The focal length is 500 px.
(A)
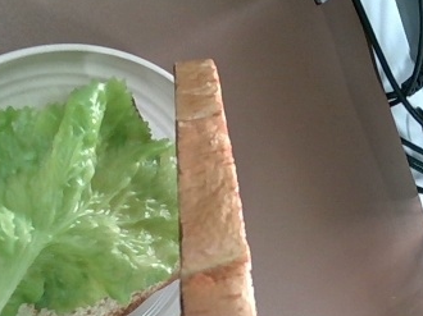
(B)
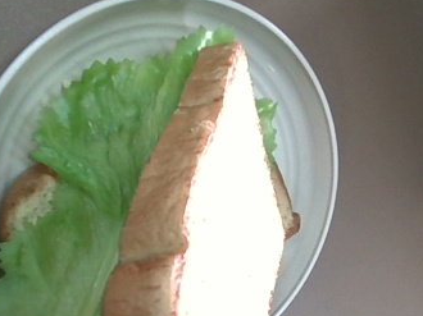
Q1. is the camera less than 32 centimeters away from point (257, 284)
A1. yes

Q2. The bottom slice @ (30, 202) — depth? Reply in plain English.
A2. It's about 20.6 centimeters away.

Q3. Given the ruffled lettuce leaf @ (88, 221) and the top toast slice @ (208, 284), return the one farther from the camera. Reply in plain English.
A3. The ruffled lettuce leaf, it's more distant.

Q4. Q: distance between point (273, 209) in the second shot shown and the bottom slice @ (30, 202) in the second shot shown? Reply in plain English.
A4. Around 10.0 centimeters.

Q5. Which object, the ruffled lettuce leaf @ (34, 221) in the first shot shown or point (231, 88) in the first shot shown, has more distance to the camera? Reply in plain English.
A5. Looks like point (231, 88) in the first shot shown.

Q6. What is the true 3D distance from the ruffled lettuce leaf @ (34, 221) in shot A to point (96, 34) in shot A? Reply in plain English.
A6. Approximately 10.8 centimeters.

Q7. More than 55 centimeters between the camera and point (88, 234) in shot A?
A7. no

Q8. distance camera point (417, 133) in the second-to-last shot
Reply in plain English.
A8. Around 47.5 centimeters.

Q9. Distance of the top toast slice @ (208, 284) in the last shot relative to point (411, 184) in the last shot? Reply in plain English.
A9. Roughly 30.3 centimeters.

